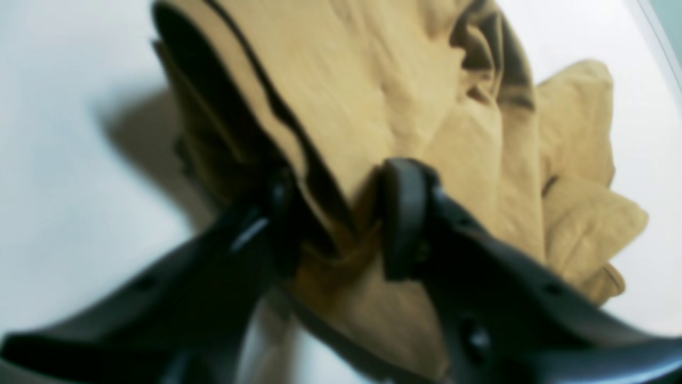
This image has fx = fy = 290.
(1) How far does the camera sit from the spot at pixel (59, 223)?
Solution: about 10.2 cm
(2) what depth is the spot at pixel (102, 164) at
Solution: about 11.0 cm
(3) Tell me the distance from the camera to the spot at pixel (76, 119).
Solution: about 10.9 cm
